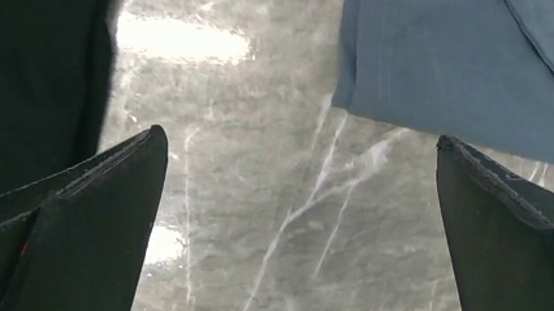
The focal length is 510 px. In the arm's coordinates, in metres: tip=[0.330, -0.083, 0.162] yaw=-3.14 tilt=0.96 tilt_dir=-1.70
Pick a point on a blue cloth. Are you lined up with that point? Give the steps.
Blue cloth: pixel (506, 27)
Where the gripper would land if lowered vertically: (264, 131)
Gap right in the picture: about 0.151 m
Gap up in the picture: about 0.067 m
Picture right, in the arm's axes = (cos(yaw), sin(yaw)) = (cos(-3.14), sin(-3.14)) = (-1.000, -0.002)
Picture up, in the arm's axes = (-sin(yaw), cos(yaw)) = (0.002, -1.000)
Move = gap right * picture right + gap up * picture up = 0.151 * (-1.000, -0.002) + 0.067 * (0.002, -1.000) = (-0.151, -0.067) m
Goal = tip + move = (0.330, -0.083) + (-0.151, -0.067) = (0.179, -0.150) m
Length of the move = sqrt((-0.151)^2 + (-0.067)^2) = 0.165 m
Lined up (within 0.02 m)? 0.165 >= 0.02, so no
